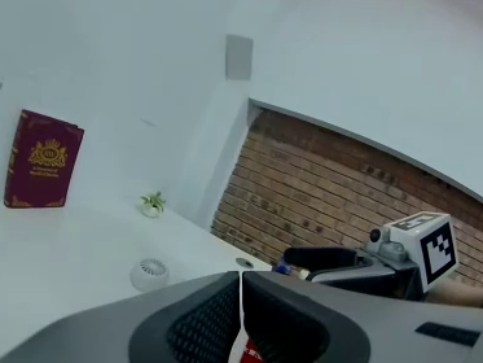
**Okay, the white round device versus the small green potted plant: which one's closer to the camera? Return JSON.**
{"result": "white round device"}

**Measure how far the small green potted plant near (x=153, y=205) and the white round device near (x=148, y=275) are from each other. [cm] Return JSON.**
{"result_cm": 33.9}

